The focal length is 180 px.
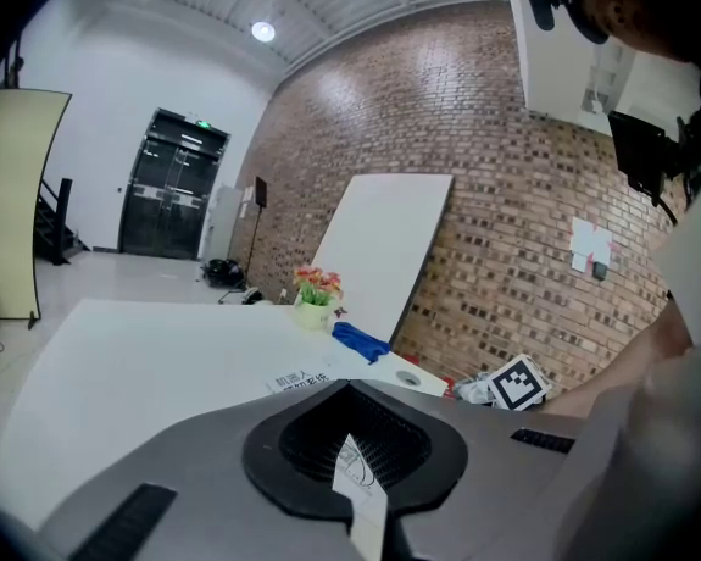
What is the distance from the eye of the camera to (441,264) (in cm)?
118.2

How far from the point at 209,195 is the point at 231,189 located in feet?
3.341

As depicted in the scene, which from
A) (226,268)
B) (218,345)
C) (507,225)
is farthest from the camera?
(226,268)

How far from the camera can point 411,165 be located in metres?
1.351

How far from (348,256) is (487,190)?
1081 millimetres

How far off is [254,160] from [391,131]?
3405 millimetres

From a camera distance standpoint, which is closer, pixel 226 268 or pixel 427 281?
pixel 427 281

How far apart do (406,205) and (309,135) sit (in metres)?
2.096

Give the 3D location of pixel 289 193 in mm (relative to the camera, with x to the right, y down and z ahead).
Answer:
(-826, -1203, 2344)

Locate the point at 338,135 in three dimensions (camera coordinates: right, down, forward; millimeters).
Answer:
(-135, -1714, 1888)

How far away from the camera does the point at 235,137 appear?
3.596 meters

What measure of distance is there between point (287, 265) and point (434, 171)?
184.2cm

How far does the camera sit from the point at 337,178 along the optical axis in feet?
6.002

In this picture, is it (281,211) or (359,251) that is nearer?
(359,251)

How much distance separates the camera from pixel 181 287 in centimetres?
226.7

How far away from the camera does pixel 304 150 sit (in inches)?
89.22

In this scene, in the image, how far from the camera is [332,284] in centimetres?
58.0

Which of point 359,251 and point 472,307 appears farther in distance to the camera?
point 359,251

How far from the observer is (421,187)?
1205mm

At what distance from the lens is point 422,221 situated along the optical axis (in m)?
1.132

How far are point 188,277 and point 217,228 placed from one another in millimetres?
1233

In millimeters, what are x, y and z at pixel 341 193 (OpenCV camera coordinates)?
(-83, -878, 1769)

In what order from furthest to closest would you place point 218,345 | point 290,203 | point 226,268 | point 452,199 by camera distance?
point 226,268 → point 290,203 → point 452,199 → point 218,345
